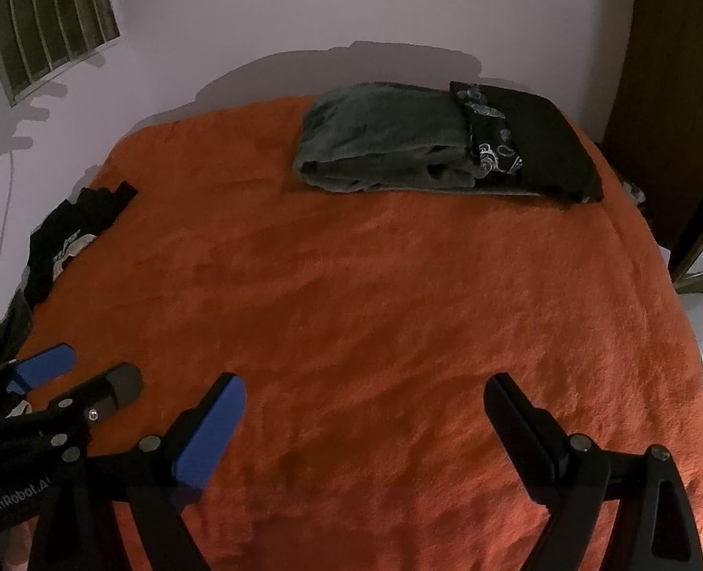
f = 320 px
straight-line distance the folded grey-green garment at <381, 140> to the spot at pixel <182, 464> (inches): 18.1
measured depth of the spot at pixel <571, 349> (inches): 11.7
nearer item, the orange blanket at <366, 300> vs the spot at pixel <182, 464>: spot at pixel <182, 464>
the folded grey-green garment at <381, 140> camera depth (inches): 17.1
